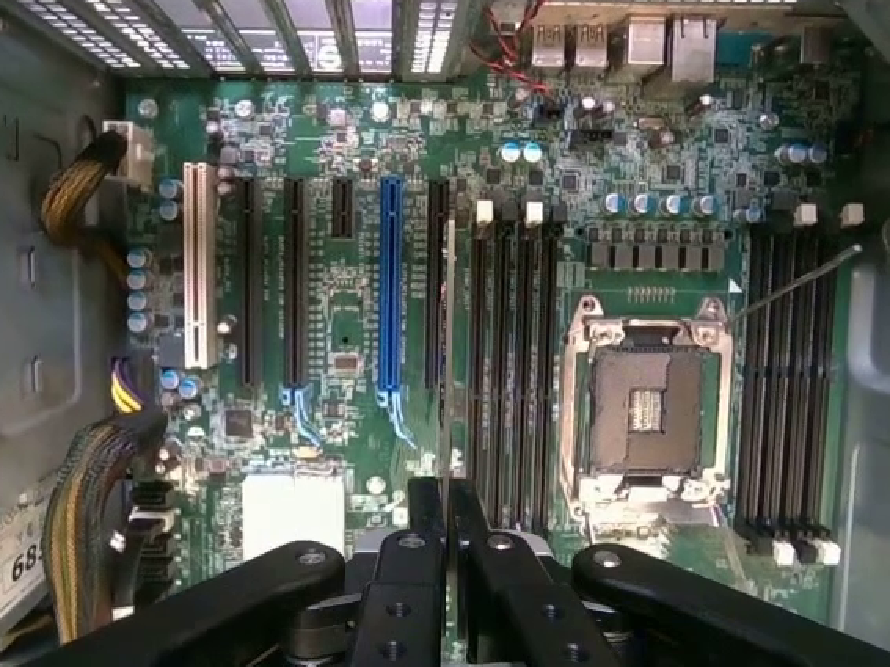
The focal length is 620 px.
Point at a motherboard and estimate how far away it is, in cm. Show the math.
Location: (484, 278)
Edges: (131, 292), (843, 330)
Apparent size = √((843 − 131)² + (330 − 292)²) = 713 px
Physical size ≈ 31.5 cm
Depth = focal length × physical size / apparent size = 620 × 31.5 / 713 = 27.4 cm
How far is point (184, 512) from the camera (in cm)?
27.8
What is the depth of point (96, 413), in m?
0.259
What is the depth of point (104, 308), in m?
0.260
